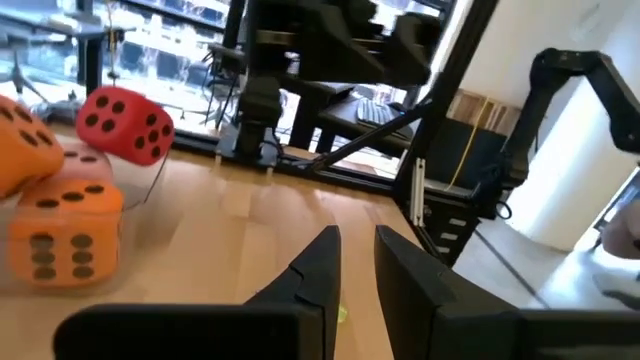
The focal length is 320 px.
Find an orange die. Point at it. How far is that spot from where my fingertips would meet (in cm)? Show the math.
Where the fingertips would meet: at (353, 239), depth: about 11.0 cm
Orange die: at (65, 221), depth: about 29.3 cm
Ahead = object depth - fingertip depth = 29.3 - 11.0 = 18.3 cm
Right of the fingertips: about -24.6 cm
Down from the fingertips: about 1.6 cm
Total distance = sqrt(ahead^2 + right^2 + down^2) = sqrt(18.3^2 + (-24.6)^2 + 1.6^2) = 30.7 cm
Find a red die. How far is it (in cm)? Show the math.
Pixel: (123, 124)
Edges: (114, 154), (138, 94)
Span in pixels = sqrt((138 - 114)^2 + (154 - 94)^2) = 65 px
Physical span: about 8.2 cm
Depth = focal length * physical span / span in pixels = 320 * 8.2 / 65 = 40.4 cm
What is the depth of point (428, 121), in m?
0.681
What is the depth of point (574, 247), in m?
3.230
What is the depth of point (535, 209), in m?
3.222
